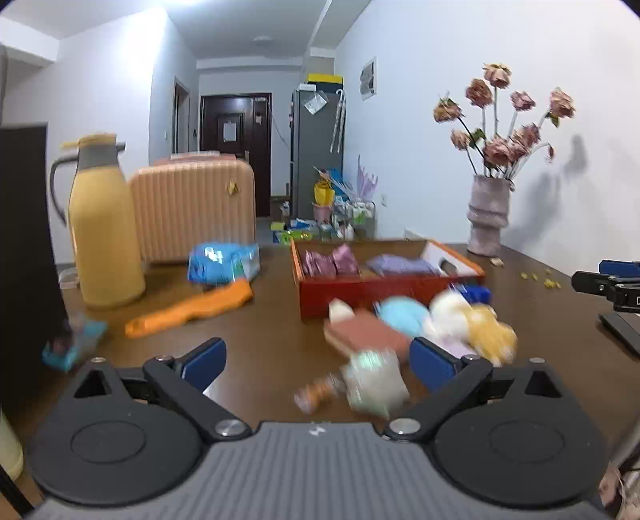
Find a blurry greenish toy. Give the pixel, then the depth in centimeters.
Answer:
[371,384], 26.2 centimeters

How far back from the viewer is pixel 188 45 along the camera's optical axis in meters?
2.96

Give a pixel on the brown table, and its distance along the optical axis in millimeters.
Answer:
(260,340), 403 millimeters

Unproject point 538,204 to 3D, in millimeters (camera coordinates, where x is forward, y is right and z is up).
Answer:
(787, 732, 208)

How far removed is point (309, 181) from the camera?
3.21 meters

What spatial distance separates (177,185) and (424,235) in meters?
1.37

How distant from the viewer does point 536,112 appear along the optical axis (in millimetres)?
708

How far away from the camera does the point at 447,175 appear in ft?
4.40

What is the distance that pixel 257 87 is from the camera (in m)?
4.17

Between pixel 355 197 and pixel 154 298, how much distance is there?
2378 mm

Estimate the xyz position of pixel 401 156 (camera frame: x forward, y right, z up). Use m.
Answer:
(1.823, 0.537, 0.728)

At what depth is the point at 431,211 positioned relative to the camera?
4.982 feet

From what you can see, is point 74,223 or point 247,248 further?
point 247,248

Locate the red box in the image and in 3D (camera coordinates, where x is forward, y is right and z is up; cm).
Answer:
(360, 291), at (44.5, 6.1, -3.7)

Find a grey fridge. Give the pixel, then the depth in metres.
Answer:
(317, 150), 3.097 metres

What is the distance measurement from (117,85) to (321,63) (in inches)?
98.86

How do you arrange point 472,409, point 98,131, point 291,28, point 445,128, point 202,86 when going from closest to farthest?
point 472,409 < point 445,128 < point 98,131 < point 291,28 < point 202,86

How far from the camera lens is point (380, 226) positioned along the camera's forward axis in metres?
2.23

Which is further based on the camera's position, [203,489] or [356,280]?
[356,280]

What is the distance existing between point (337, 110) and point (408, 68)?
1.54 m

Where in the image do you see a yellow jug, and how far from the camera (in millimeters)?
(104, 232), 420 millimeters

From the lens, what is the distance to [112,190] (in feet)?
1.38
